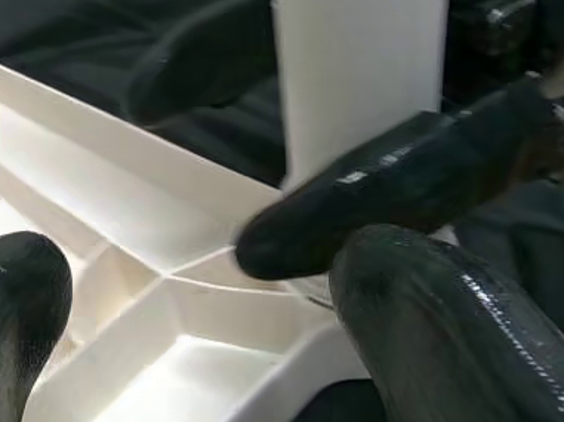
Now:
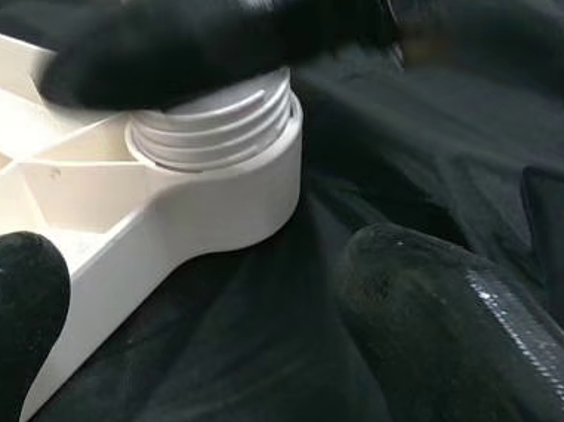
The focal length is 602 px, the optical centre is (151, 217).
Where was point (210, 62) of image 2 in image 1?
moved
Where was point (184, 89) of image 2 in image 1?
moved
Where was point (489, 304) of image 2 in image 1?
on the gripper
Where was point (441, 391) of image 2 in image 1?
on the gripper
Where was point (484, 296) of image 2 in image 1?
on the gripper
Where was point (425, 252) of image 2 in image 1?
on the gripper
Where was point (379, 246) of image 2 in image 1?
on the gripper
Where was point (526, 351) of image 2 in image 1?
on the gripper
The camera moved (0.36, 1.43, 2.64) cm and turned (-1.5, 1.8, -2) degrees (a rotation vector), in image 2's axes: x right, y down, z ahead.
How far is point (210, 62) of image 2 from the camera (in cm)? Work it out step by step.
Match in image 1: it moved, so can't triangulate
Estimated depth: about 11.9 cm
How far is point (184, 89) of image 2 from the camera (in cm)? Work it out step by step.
Match in image 1: it moved, so can't triangulate
Estimated depth: about 12.7 cm
